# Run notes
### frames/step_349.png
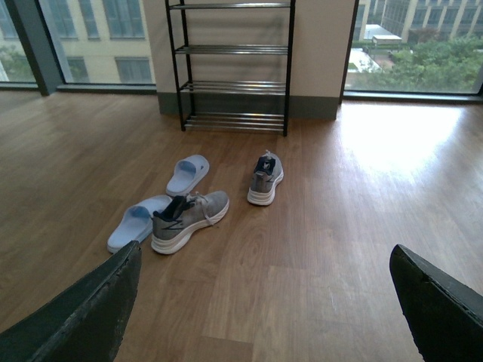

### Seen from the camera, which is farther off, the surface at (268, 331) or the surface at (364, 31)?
the surface at (364, 31)

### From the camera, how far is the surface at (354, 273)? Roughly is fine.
~736 mm

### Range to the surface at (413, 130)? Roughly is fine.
~1468 mm

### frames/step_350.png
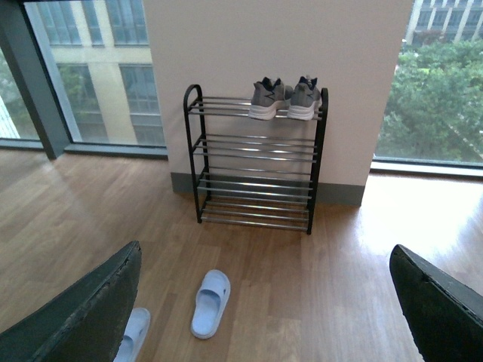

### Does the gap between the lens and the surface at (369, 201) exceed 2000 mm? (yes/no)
no

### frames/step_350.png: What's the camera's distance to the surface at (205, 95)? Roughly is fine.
~1157 mm

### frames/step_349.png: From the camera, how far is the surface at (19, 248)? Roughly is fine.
~821 mm

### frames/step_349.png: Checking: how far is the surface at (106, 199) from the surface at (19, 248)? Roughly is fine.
~279 mm

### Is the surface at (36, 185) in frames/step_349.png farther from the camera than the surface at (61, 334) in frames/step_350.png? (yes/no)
yes

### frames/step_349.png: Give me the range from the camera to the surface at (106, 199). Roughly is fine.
~1013 mm

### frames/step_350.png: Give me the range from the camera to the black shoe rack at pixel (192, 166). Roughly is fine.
~1246 mm

